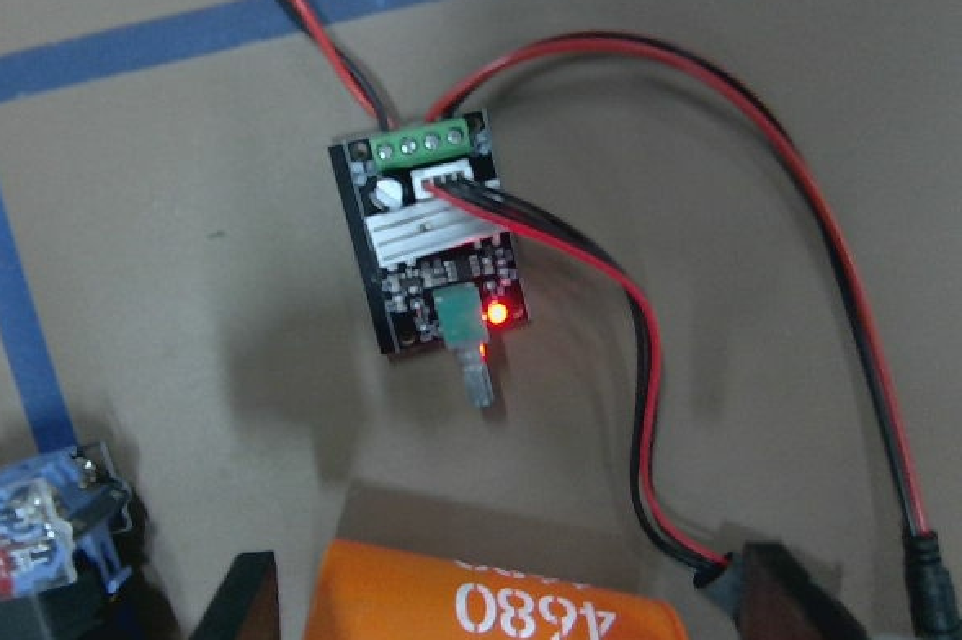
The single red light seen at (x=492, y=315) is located 5.4 cm from the end effector's fingertips.
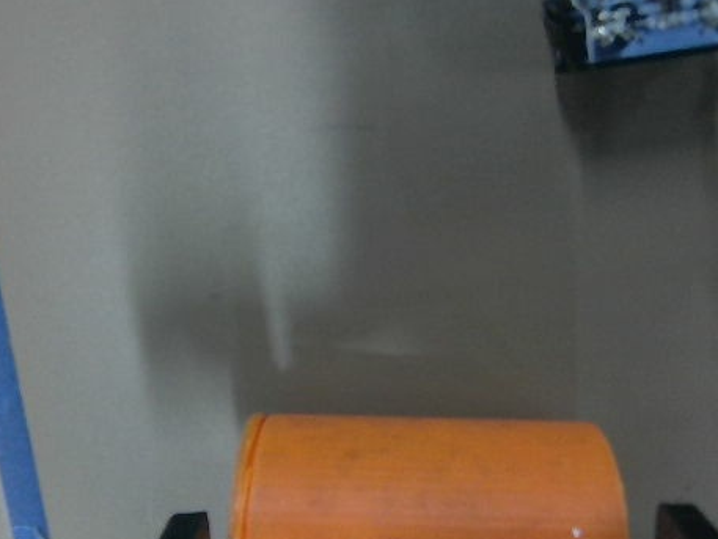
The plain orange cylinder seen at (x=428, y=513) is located 1.5 cm from the end effector's fingertips.
